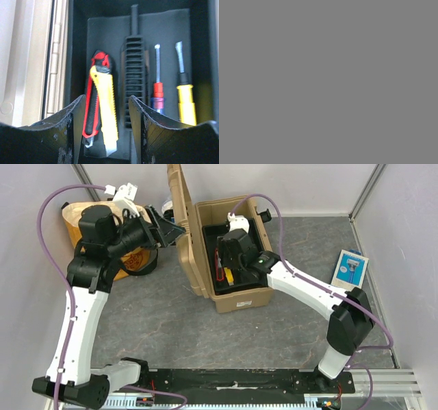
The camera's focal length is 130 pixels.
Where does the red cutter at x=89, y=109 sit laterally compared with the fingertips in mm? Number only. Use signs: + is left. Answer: 29
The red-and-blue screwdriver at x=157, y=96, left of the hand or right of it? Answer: right
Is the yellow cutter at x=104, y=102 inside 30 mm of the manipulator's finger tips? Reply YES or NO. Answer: NO
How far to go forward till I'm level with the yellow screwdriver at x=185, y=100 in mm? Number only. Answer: 18
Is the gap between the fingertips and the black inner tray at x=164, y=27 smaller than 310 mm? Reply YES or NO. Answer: YES
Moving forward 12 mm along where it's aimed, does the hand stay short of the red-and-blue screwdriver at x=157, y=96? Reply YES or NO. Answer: YES
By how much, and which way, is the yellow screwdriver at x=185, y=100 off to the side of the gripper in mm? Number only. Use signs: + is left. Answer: -112
